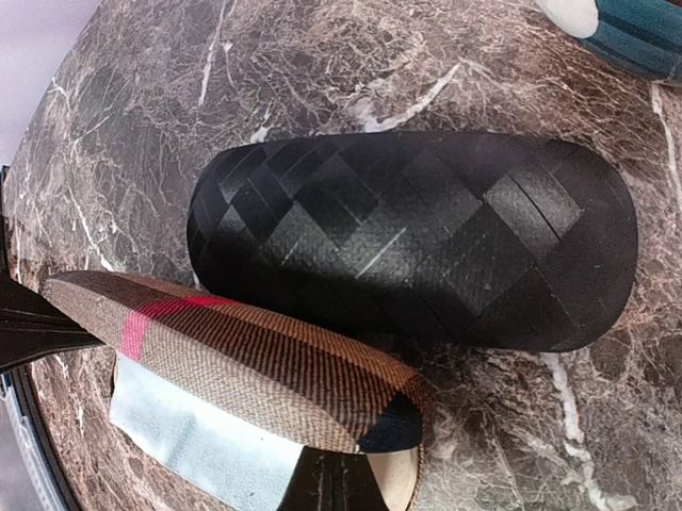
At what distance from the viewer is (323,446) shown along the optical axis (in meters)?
0.06

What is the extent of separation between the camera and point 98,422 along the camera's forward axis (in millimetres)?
208

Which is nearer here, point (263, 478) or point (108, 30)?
point (263, 478)

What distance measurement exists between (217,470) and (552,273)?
13.8 cm

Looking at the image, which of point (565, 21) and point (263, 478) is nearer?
point (565, 21)

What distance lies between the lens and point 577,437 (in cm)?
9.6

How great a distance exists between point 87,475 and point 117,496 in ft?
0.15

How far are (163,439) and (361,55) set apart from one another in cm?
20.0

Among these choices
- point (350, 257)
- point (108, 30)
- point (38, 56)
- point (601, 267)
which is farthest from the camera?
point (38, 56)

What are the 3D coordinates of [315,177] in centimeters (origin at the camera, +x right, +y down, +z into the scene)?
(-0.5, -2.3, 10.6)

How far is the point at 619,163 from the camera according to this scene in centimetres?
10.1

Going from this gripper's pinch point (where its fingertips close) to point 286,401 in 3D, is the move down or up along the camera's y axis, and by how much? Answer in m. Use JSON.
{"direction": "up", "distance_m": 0.025}

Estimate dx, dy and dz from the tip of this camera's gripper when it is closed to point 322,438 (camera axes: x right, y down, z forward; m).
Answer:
(-0.002, -0.019, -0.033)

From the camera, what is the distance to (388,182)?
0.315 feet

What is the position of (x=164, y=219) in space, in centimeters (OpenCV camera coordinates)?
(-9.5, -2.1, 19.3)

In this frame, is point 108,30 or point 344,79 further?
point 108,30

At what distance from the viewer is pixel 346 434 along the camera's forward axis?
0.06m

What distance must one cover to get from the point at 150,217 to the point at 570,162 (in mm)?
208

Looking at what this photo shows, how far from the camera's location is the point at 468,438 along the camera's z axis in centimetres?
11.3

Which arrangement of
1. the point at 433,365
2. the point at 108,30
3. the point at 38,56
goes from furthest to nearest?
the point at 38,56 > the point at 108,30 > the point at 433,365

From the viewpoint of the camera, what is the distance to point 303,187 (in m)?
0.11

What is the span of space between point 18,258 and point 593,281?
0.49 metres

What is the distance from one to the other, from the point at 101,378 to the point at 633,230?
288 millimetres

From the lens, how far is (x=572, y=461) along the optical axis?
0.311 feet

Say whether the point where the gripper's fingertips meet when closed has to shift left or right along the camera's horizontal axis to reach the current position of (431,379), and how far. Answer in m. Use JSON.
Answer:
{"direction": "right", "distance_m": 0.035}

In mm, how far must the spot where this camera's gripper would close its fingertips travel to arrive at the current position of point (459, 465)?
55

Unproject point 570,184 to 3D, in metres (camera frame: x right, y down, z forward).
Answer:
(0.061, -0.018, 0.078)
